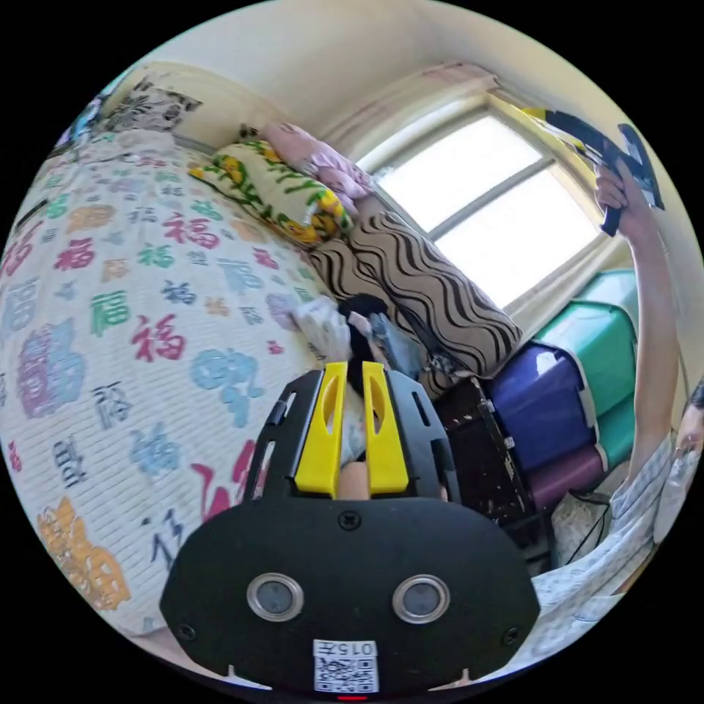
Q: Which is nearest the camera out of the point at (524, 427) and the point at (431, 277)?
A: The point at (524, 427)
Q: Which would the camera see as farther away: the point at (230, 301) or the point at (361, 345)?
A: The point at (361, 345)
Q: Estimate how far from the lens the point at (476, 198) is.
A: About 1052 millimetres
Q: How far from the point at (476, 198) is the point at (361, 345)?
A: About 1444 millimetres
Q: The point at (199, 259) is less than 190 millimetres from camera, true?
A: Nope
Q: What's the z-distance of the point at (196, 279) from the camera?
A: About 421 millimetres
